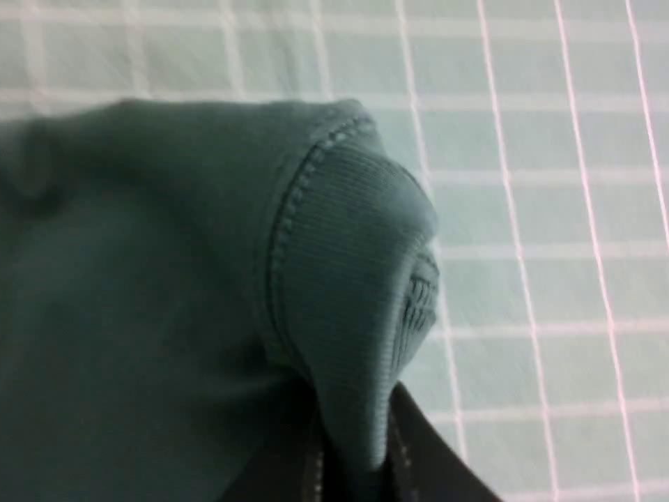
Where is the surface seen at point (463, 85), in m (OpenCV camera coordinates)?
(0.066, -0.085, 0.327)

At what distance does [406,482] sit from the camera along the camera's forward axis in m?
0.080

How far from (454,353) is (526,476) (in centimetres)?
7.0

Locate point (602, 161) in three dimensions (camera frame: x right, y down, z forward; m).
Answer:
(0.143, -0.048, 0.341)

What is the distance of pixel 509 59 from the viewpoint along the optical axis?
334mm

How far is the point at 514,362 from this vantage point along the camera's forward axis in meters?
0.318

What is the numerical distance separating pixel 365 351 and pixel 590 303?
0.910 feet

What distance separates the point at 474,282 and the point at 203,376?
0.553ft

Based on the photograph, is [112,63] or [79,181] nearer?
[79,181]

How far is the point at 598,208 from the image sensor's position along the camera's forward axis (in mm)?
338

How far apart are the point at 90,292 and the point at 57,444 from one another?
0.168ft

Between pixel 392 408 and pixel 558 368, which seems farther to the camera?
pixel 558 368

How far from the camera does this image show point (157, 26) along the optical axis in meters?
0.295

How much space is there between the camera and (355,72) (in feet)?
1.032

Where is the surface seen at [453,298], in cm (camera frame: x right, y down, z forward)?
(5.9, 2.4, 31.5)

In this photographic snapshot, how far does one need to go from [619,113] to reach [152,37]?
24.5cm

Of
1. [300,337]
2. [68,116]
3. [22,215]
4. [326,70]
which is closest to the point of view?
[300,337]

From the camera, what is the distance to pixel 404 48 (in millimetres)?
322

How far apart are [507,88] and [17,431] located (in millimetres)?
273

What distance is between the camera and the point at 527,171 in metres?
0.331

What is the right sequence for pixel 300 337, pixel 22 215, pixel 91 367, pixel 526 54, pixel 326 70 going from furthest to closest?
pixel 526 54 → pixel 326 70 → pixel 22 215 → pixel 91 367 → pixel 300 337

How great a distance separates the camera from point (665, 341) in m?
0.336

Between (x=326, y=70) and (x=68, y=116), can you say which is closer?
(x=68, y=116)
